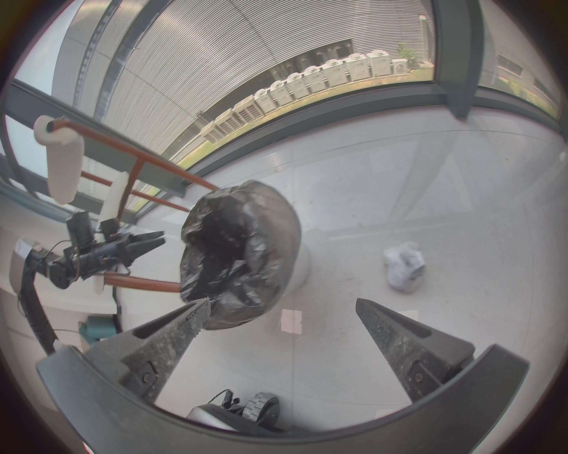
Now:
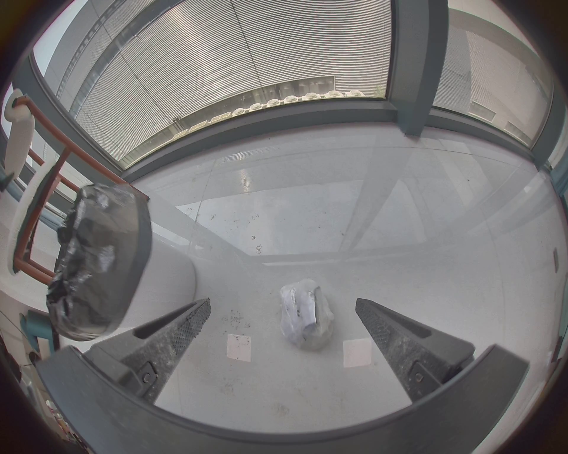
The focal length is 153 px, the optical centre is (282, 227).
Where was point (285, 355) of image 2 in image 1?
[388, 300]
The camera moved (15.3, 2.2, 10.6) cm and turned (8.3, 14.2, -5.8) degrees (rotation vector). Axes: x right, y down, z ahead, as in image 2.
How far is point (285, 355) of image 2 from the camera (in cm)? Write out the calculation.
In image 1: (388, 300)
Lens distortion: too large to triangulate
Depth by eye ≈ 21.8 cm
